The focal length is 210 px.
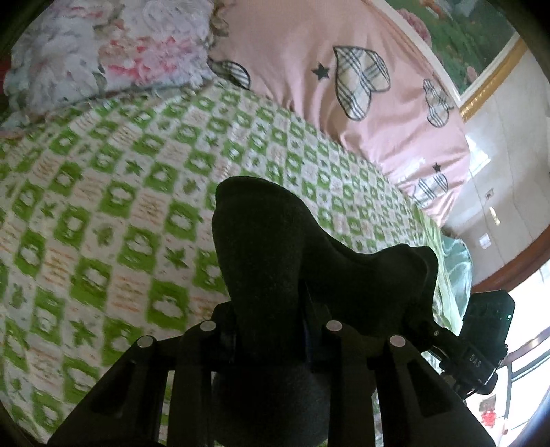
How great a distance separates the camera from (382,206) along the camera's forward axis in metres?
0.539

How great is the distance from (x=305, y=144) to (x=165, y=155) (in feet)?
0.977

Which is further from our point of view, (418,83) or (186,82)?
(418,83)

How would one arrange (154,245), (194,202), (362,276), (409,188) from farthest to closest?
(409,188)
(194,202)
(154,245)
(362,276)

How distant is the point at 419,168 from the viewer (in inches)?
23.81

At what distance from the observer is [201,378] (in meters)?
0.053

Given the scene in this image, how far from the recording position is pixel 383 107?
0.436m

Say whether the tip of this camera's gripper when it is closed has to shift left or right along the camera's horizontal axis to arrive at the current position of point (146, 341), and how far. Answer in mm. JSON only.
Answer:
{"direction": "left", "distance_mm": 49}

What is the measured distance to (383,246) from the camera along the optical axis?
43.0 cm

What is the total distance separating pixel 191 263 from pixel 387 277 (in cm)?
18.3

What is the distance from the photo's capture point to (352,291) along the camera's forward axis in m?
0.137

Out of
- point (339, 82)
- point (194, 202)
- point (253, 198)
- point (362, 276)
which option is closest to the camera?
point (253, 198)

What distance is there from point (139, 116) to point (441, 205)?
107.6 centimetres

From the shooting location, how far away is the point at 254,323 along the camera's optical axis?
0.086 meters

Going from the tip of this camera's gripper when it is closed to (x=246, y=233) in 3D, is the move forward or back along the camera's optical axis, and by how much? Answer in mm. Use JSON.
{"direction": "back", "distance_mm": 25}

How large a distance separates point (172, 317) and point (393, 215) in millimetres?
606

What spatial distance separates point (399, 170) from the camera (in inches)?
24.05

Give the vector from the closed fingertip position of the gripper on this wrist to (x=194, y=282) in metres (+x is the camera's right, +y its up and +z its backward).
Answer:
(-0.075, -0.017, -0.066)

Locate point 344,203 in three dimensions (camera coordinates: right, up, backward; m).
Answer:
(0.160, 0.061, -0.439)

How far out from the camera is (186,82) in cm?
30.6

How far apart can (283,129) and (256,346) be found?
1.380 ft

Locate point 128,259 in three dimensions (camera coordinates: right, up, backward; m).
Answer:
(-0.135, -0.027, -0.168)

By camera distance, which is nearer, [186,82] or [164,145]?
[164,145]

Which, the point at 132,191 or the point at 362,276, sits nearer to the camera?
the point at 362,276

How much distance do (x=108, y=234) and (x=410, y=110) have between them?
730 mm

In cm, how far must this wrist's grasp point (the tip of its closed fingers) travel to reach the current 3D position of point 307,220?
4.8

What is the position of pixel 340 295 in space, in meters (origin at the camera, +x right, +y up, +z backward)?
(0.047, -0.043, -0.133)
